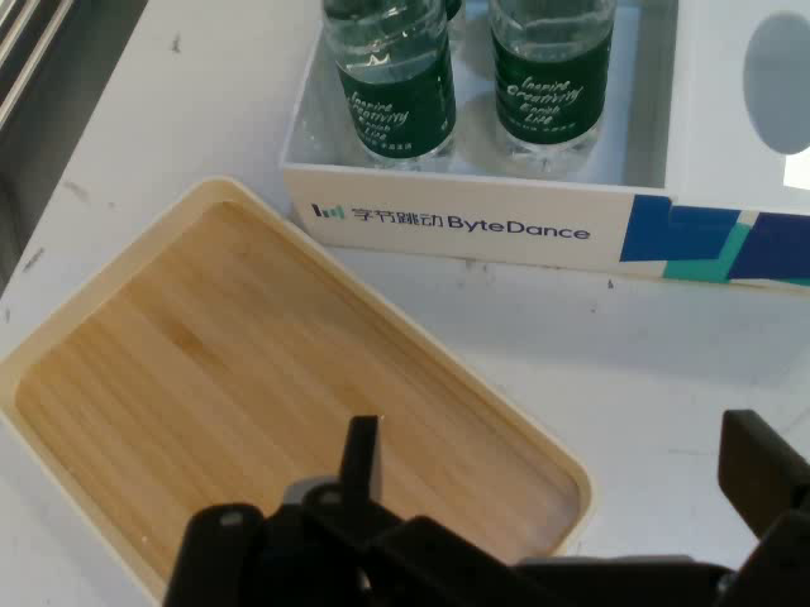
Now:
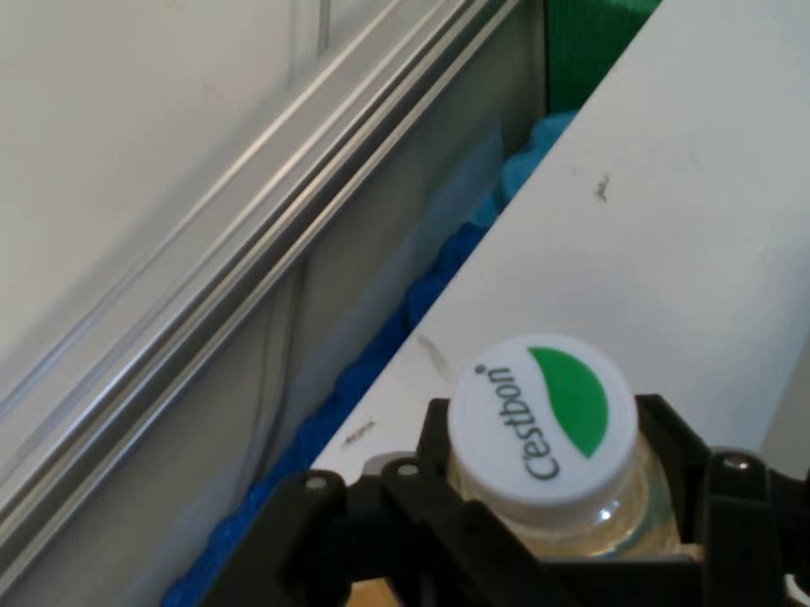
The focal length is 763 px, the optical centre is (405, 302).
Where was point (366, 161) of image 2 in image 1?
[14, 83]
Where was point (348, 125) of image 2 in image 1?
out of view
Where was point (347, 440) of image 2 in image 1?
[24, 268]
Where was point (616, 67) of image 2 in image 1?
out of view
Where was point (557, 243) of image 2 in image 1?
[152, 91]
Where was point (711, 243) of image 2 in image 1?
[255, 61]
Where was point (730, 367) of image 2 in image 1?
[276, 136]
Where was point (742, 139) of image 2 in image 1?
out of view
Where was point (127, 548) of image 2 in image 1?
out of view
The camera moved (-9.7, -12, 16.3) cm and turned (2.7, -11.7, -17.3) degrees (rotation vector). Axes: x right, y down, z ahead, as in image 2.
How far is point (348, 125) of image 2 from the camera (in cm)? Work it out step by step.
Match in image 1: out of view, so can't triangulate
Depth by eye ≈ 50.8 cm
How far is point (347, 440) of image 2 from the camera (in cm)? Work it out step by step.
Match in image 1: (24, 268)
Lens distortion: small
With the camera's turn undone = (24, 268) rotated by (-2.7, 11.7, 17.3) degrees = (221, 224)
Shift in y = 224 - 440 = -216 px
Pixels from centre = 224 - 302 = -78 px
Depth = (focal length × move down - pixels from centre × move ahead) / shift = (763 × (-12) - (-78) × 16.3) / (-216) = (-9156 - (-1271.4)) / (-216) = -7884.6 / (-216) = 36.5 cm
